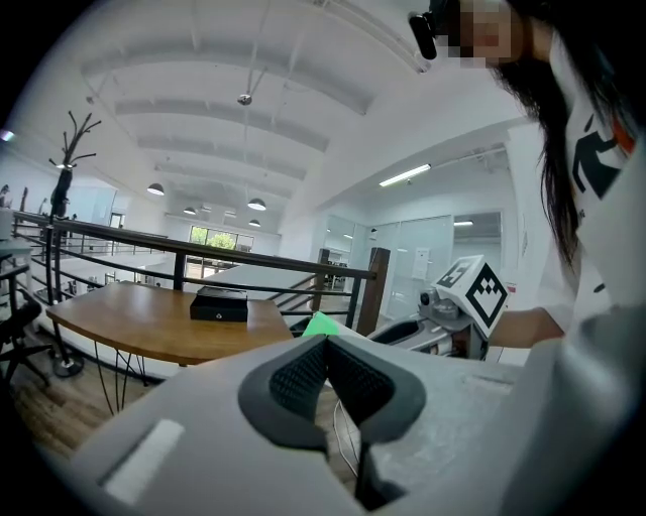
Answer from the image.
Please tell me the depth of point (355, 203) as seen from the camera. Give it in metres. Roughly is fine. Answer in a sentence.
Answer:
That's 4.1 m.
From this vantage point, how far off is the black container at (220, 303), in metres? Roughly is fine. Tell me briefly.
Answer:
Depth: 0.6 m.
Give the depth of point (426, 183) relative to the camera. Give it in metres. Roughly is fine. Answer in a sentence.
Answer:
I'd say 2.7 m.
